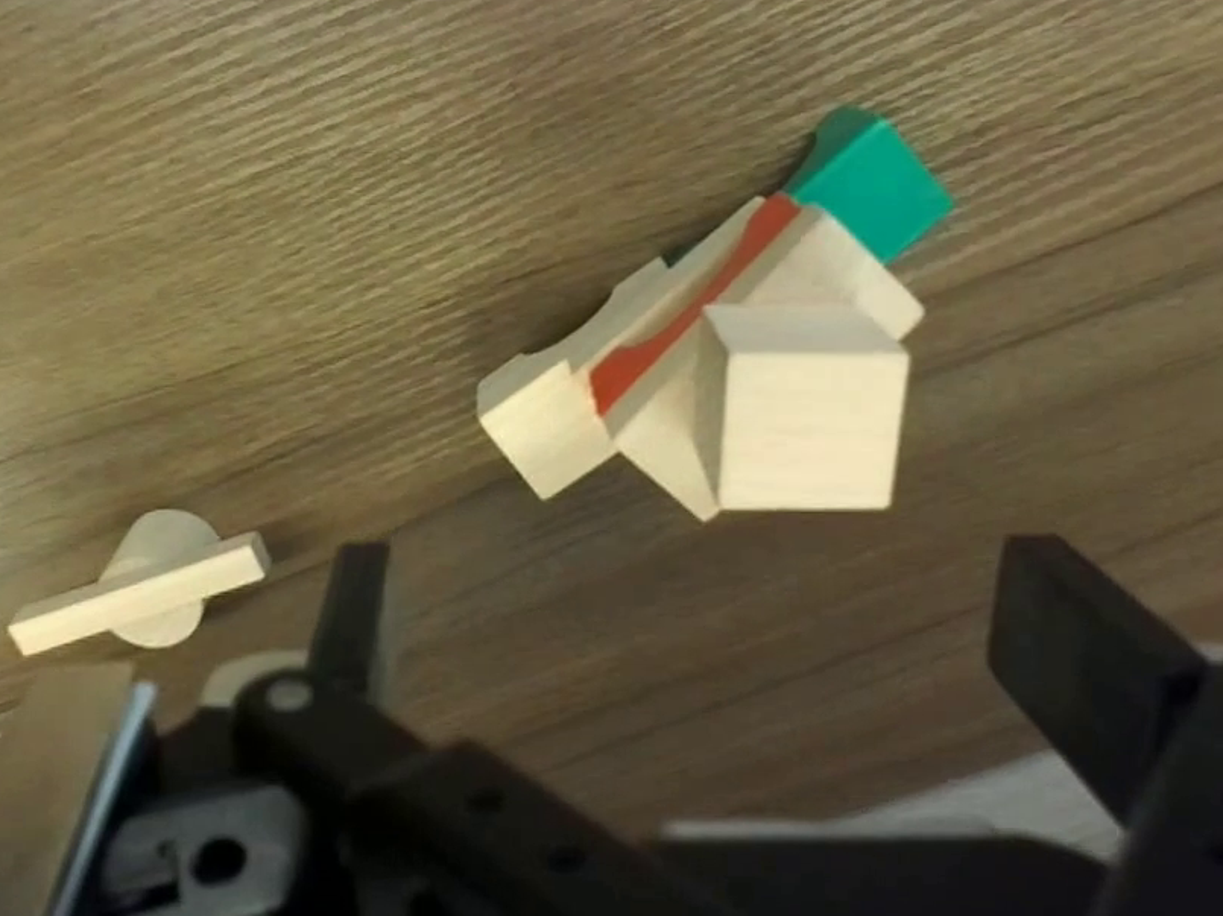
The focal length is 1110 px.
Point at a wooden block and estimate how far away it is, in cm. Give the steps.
Location: (795, 365)
Endpoints: (800, 307), (800, 509)
Size in the image = 509 − 307 = 202 px
Actual size ≈ 3.7 cm
Distance = focal length × actual size / size in the image = 1110 × 3.7 / 202 = 20.3 cm
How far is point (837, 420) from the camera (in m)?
0.191
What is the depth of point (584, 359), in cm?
26.9
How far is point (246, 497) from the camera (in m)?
0.328
